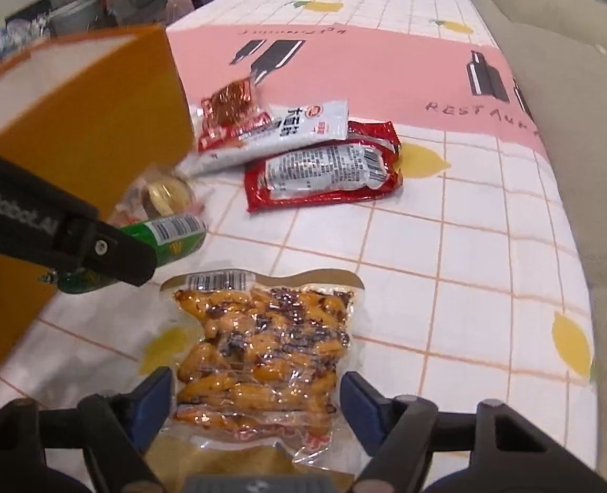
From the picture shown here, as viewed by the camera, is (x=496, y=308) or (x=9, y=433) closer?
(x=9, y=433)

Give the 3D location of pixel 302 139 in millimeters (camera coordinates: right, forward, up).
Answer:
(1, 253, 70)

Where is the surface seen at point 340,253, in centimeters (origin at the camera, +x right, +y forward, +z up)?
(2.1, 22.8, -0.4)

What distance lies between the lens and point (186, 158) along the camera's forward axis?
0.299 m

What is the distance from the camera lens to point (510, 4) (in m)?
0.699

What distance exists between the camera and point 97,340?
19.5cm

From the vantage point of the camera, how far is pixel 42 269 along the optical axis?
199mm

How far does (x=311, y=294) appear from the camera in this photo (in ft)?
0.480

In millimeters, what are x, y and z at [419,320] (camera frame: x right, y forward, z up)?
(61, 198, -37)

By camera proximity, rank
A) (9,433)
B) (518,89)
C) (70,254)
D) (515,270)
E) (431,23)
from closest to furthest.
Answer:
(9,433), (70,254), (515,270), (518,89), (431,23)

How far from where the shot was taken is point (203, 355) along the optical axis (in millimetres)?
125

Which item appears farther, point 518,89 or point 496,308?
point 518,89

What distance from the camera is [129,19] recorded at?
2.098 metres

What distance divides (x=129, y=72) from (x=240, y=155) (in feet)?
0.317

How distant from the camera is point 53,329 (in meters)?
0.200

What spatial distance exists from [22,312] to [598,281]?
1.240ft

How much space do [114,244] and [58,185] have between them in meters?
0.119

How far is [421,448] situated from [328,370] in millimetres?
62

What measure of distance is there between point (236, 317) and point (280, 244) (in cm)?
10.5

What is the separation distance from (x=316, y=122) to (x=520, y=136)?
19.2 centimetres

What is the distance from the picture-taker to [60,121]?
182mm

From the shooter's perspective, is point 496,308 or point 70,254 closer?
point 70,254

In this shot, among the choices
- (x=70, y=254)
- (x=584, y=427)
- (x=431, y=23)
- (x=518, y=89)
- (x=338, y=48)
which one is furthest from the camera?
(x=431, y=23)
